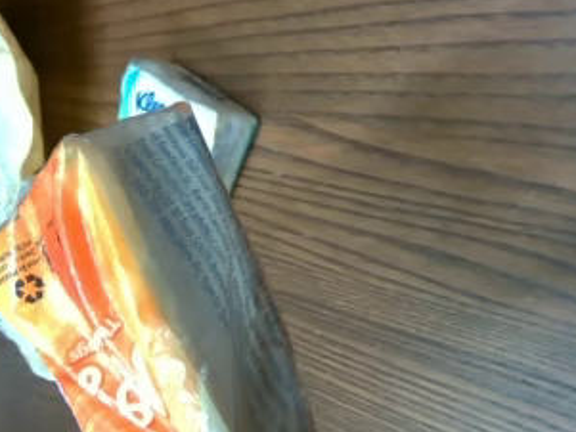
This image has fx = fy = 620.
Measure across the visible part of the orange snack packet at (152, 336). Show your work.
Physical span ≈ 3.8 cm
Endpoints: (56, 378), (263, 289)
Span in the image = √((263 − 56)² + (378 − 289)²) = 225 px
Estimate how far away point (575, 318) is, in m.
0.191
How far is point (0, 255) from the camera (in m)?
0.103
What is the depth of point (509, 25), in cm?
17.9
